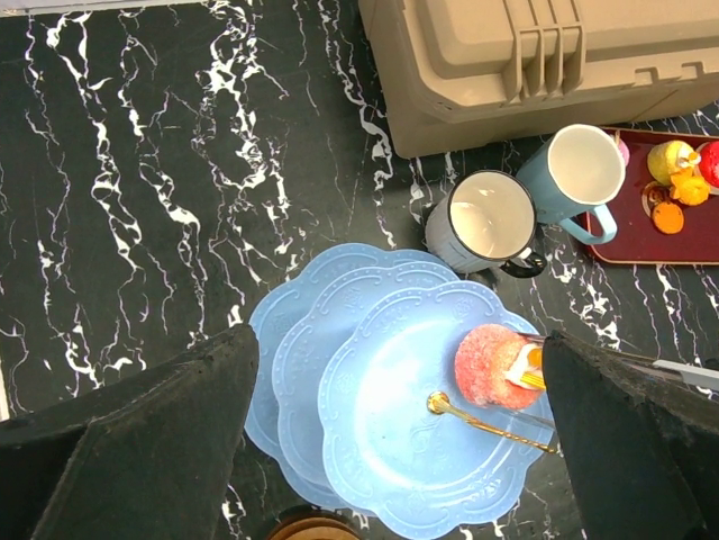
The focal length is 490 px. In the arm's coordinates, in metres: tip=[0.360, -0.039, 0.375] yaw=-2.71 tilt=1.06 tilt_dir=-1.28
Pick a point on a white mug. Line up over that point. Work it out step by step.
White mug: pixel (482, 222)
Spot straight below the gripper: (344, 344)
Error right in the image ≈ 0.141 m
Error up in the image ≈ 0.118 m
Image right, in the arm's axes = (cos(yaw), sin(yaw)) = (cos(-2.71), sin(-2.71)) = (-0.908, -0.418)
Image up, in the arm's axes = (-sin(yaw), cos(yaw)) = (0.418, -0.908)
Move = error right × image right + error up × image up = 0.141 × (-0.908, -0.418) + 0.118 × (0.418, -0.908) = (-0.079, -0.166) m
New position = tip + move = (0.360, -0.039) + (-0.079, -0.166) = (0.281, -0.205) m
Distance to move = √((-0.079)² + (-0.166)²) = 0.184 m
Lined up already (within 0.02 m)? 0.184 ≥ 0.02, so no
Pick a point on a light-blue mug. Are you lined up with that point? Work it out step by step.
Light-blue mug: pixel (571, 174)
Spot straight below the gripper: (344, 344)
Error right in the image ≈ 0.227 m
Error up in the image ≈ 0.166 m
Image right, in the arm's axes = (cos(yaw), sin(yaw)) = (cos(-2.71), sin(-2.71)) = (-0.908, -0.418)
Image up, in the arm's axes = (-sin(yaw), cos(yaw)) = (0.418, -0.908)
Move = error right × image right + error up × image up = 0.227 × (-0.908, -0.418) + 0.166 × (0.418, -0.908) = (-0.137, -0.246) m
New position = tip + move = (0.360, -0.039) + (-0.137, -0.246) = (0.223, -0.285) m
Distance to move = √((-0.137)² + (-0.246)²) = 0.282 m
Lined up (within 0.02 m)? 0.282 ≥ 0.02, so no
